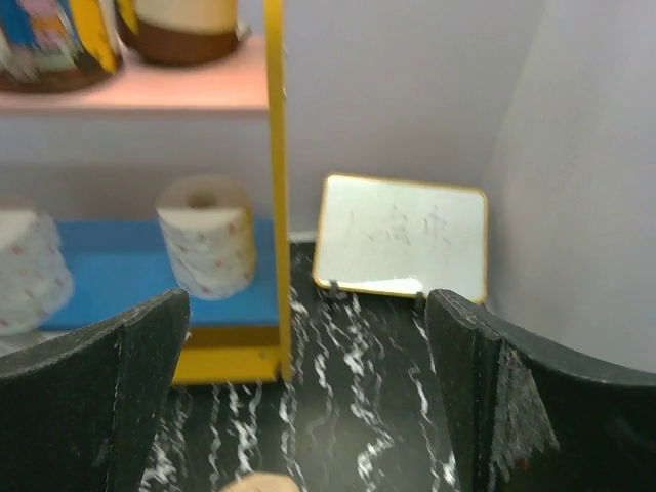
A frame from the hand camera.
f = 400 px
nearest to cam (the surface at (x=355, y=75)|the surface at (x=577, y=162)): the surface at (x=577, y=162)
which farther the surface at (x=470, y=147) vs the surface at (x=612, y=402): the surface at (x=470, y=147)
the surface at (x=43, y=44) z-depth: 0.285 m
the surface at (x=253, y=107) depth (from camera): 0.317 m
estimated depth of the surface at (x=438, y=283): 0.696 m
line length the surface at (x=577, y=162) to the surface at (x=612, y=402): 0.579 m
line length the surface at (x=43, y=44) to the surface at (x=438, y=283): 0.604 m
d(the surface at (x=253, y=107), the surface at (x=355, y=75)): 0.394 m
